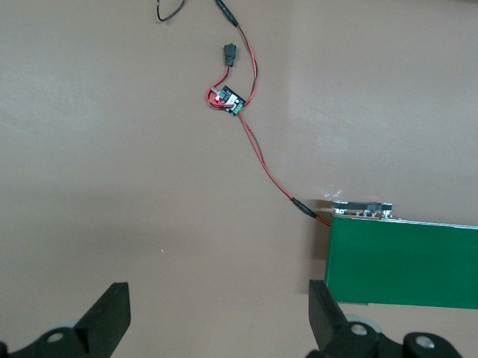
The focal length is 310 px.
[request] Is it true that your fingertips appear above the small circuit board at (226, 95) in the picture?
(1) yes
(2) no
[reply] 2
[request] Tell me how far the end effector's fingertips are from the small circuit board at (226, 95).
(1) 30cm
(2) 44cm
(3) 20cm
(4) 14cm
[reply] 2
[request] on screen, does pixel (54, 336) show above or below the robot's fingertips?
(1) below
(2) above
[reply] 1
